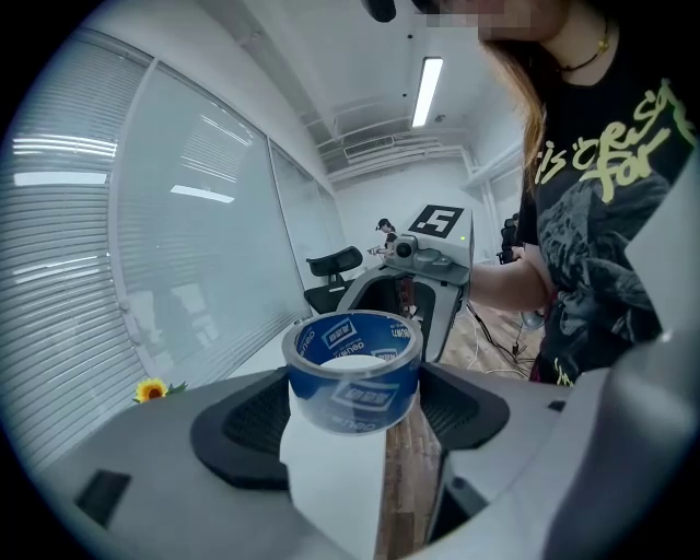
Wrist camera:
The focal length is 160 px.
How far off is the spot at (233, 259) from whoever took this picture? -> 696 mm
Is the spot at (281, 209) farther from the camera than the spot at (468, 196)? -> no
The spot at (364, 154) — depth? -> 2487 mm
Which is closest to the camera between the spot at (282, 303) and the spot at (314, 174)? -> the spot at (282, 303)
What's the depth to the spot at (496, 346)? -> 1175 mm
Report the point-to-point distance between the spot at (281, 209) and the spot at (496, 346). -> 2218 mm
